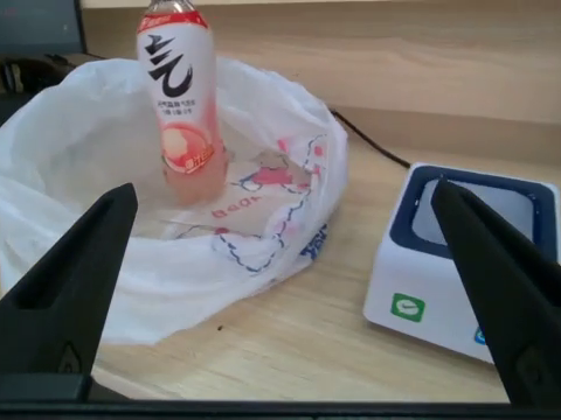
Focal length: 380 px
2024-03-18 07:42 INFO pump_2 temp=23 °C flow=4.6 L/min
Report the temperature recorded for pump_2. 23 °C
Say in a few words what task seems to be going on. bagging or unbagging a drink
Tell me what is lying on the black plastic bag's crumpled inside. The plastic bag is white, not black, and a drink bottle is in it.
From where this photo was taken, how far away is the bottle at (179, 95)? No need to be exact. 330 millimetres
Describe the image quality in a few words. slightly soft, evenly lit
